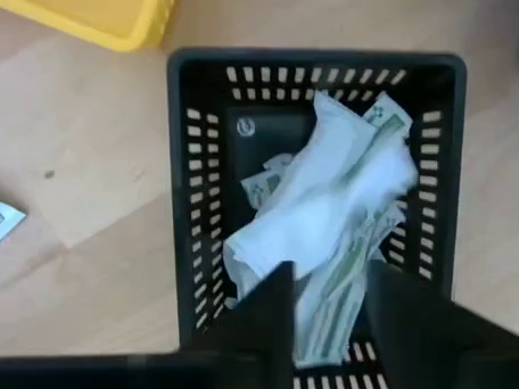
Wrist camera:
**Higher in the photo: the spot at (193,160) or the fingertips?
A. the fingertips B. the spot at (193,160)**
B.

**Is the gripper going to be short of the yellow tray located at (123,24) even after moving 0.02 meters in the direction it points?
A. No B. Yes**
B.

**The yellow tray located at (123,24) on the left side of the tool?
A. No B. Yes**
B.

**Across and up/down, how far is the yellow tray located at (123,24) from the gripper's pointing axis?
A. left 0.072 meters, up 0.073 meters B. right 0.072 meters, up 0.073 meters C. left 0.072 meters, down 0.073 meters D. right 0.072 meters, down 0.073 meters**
A.

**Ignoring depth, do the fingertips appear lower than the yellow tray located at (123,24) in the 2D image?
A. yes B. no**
A.

